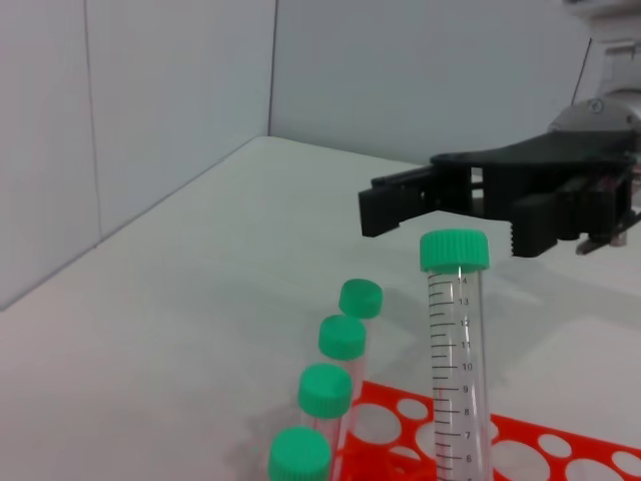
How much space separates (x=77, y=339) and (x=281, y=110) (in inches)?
19.55

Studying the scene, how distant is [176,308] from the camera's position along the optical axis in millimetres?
468

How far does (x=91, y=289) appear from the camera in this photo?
1.566 ft

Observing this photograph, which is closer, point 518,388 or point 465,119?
point 518,388

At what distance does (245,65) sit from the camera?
73.1 centimetres

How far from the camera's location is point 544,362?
463 millimetres

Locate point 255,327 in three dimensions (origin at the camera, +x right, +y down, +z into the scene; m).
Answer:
(-0.044, 0.063, 0.459)

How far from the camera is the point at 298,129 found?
0.843m

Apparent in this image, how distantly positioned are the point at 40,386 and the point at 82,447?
0.061m

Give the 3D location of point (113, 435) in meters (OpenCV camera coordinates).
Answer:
(-0.115, 0.110, 0.352)

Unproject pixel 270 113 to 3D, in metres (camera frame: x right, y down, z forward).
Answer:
(-0.059, -0.179, 0.844)

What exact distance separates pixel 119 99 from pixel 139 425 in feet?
0.902

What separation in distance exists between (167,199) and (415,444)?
1.352 ft

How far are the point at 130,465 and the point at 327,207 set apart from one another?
38.2 cm

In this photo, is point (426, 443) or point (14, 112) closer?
point (426, 443)

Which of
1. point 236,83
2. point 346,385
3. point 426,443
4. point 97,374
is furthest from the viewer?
point 236,83

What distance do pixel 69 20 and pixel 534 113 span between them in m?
0.548

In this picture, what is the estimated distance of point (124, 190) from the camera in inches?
21.72

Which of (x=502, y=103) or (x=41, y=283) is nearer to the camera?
(x=41, y=283)

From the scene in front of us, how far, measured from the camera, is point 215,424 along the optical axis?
0.369 meters

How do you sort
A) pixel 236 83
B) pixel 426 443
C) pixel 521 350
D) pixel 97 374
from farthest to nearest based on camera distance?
pixel 236 83 > pixel 521 350 > pixel 97 374 > pixel 426 443

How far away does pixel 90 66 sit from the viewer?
46.0 centimetres

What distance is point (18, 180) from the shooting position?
420 millimetres
